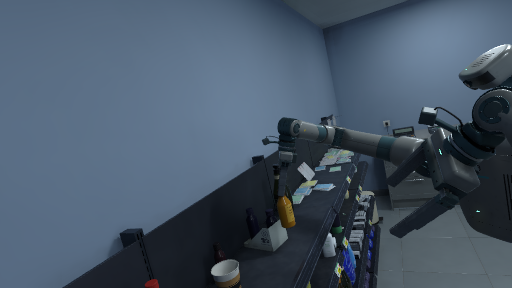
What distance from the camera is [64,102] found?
2.550 feet

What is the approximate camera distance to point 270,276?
1.007 m

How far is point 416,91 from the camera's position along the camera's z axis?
12.778 ft

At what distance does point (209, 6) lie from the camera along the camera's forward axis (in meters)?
1.516

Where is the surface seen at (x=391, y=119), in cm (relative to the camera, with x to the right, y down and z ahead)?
(191.5, -34.6, 409.2)

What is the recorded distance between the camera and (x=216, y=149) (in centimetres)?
137.5

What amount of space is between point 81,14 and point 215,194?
75.5 centimetres

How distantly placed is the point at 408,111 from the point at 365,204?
1831mm

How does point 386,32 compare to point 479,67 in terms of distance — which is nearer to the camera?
point 479,67

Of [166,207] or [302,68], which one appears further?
[302,68]

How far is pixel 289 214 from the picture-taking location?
3.737ft

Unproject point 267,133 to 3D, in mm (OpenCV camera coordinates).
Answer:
(77, -70, 1928)

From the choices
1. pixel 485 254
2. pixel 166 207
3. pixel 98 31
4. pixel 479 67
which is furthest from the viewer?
pixel 485 254

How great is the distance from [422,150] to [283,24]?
2291mm

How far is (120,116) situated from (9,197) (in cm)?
37.1

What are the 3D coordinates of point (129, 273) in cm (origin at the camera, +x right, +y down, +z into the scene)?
(-33.9, 34.7, 77.7)

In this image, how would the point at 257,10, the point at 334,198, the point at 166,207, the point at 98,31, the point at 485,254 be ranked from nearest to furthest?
the point at 98,31 → the point at 166,207 → the point at 334,198 → the point at 257,10 → the point at 485,254

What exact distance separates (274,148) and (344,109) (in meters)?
2.680

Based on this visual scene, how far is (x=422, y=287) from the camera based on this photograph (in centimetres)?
233.1

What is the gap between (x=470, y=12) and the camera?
3492 mm

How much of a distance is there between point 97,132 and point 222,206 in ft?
1.846

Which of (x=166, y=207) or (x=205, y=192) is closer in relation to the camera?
(x=166, y=207)

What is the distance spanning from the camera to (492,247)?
2614 millimetres
